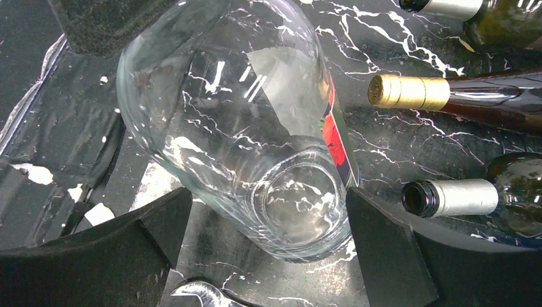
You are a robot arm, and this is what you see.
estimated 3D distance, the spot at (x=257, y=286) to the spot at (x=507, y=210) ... 21.1 cm
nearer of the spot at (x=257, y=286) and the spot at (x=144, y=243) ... the spot at (x=144, y=243)
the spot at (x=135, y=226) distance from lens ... 9.1 cm
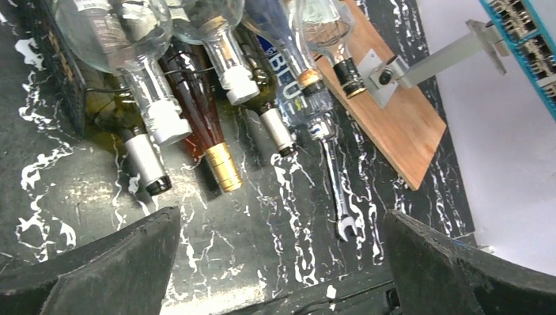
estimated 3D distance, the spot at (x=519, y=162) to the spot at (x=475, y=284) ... 84.8 cm
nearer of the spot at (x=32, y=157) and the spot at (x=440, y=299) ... the spot at (x=440, y=299)
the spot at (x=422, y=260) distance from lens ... 10.4 cm
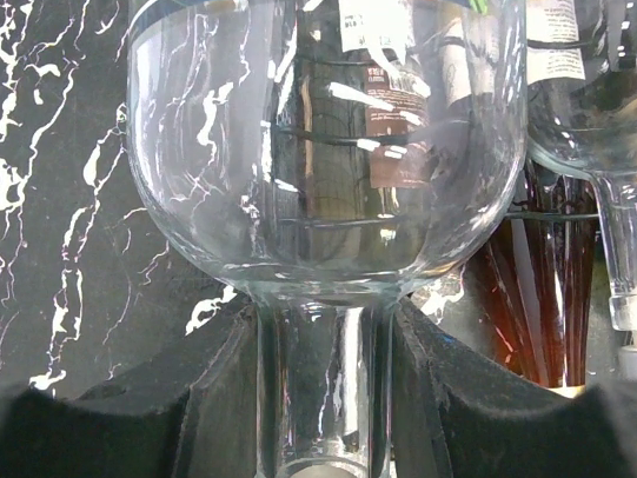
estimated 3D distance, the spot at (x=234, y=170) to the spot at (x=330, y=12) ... 3.3 cm
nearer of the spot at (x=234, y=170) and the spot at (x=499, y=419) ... the spot at (x=499, y=419)
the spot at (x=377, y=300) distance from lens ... 11.2 cm
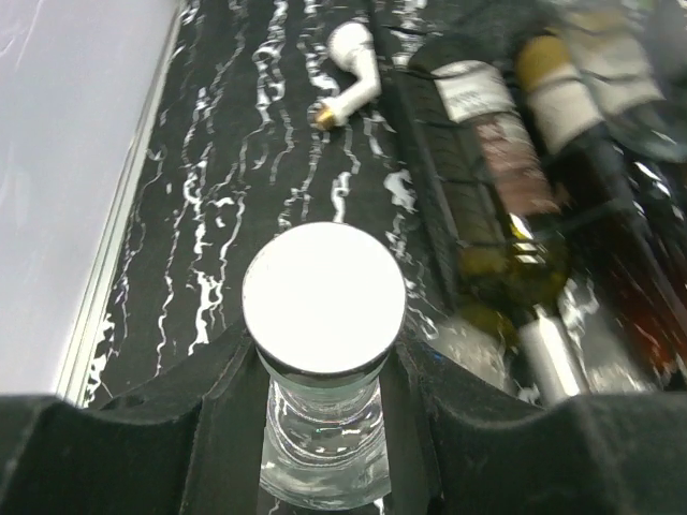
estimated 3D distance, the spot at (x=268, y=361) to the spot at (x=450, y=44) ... 32.4 cm
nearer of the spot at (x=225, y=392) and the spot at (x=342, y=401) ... the spot at (x=225, y=392)
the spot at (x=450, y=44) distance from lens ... 34.9 cm
